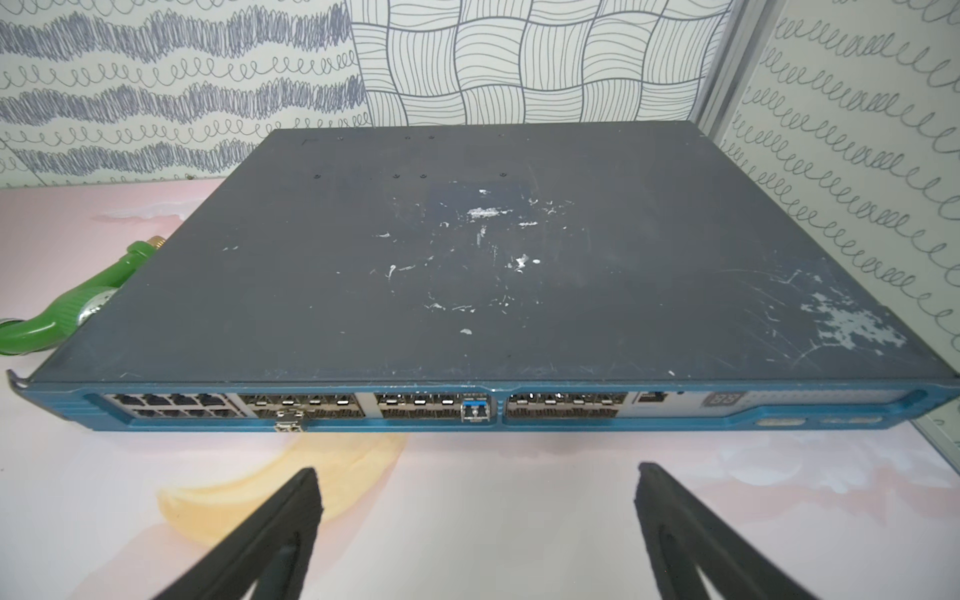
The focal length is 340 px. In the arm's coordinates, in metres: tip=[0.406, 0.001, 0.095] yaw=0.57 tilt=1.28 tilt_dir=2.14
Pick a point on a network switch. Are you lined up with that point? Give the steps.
Network switch: pixel (467, 259)
Spot straight below the gripper: (480, 557)
Offset right in the image ≈ -0.008 m
Offset up in the image ≈ 0.138 m
Image right, in the arm's axes = (cos(yaw), sin(yaw)) = (cos(0.57), sin(0.57)) = (0.842, 0.540)
Image up, in the arm's axes = (-sin(yaw), cos(yaw)) = (-0.540, 0.842)
Move = offset right × image right + offset up × image up = -0.008 × (0.842, 0.540) + 0.138 × (-0.540, 0.842) = (-0.081, 0.112) m
Target = tip + move = (0.406, 0.001) + (-0.081, 0.112) = (0.325, 0.113) m
Length of the move = √((-0.081)² + 0.112²) = 0.138 m
Lined up (within 0.02 m)? 0.138 ≥ 0.02, so no
